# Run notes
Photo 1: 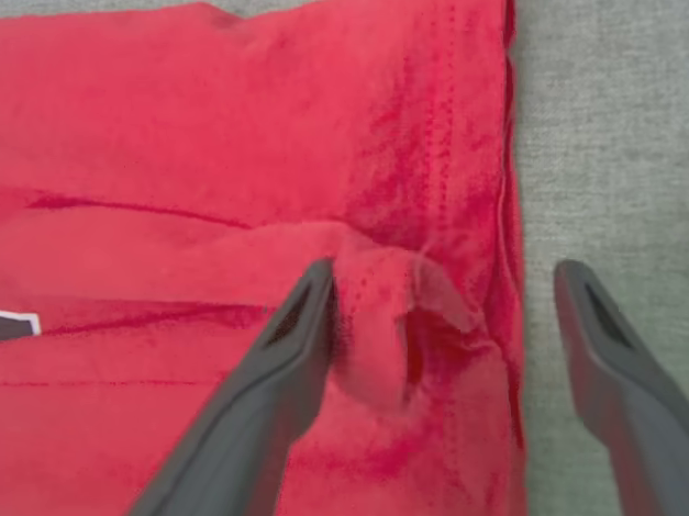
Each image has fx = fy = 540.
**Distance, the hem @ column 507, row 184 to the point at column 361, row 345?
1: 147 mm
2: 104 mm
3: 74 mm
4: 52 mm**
4: 52 mm

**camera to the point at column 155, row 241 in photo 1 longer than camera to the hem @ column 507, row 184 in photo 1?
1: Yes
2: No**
1: Yes

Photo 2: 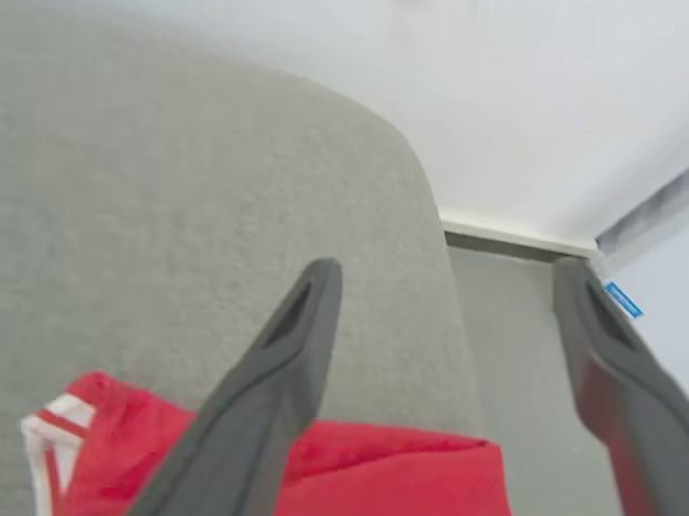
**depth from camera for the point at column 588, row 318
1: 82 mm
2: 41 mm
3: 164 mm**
1: 82 mm

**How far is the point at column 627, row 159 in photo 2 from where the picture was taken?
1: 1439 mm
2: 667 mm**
2: 667 mm

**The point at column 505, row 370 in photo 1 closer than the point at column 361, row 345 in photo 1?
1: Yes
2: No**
2: No

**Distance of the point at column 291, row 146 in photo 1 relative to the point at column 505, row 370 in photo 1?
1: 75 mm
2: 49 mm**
1: 75 mm

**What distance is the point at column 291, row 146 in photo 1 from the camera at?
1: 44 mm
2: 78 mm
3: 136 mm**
3: 136 mm

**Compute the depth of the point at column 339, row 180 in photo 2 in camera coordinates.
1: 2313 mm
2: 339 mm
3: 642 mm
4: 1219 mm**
2: 339 mm

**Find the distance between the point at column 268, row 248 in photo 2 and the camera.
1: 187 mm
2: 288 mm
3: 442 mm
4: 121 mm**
2: 288 mm

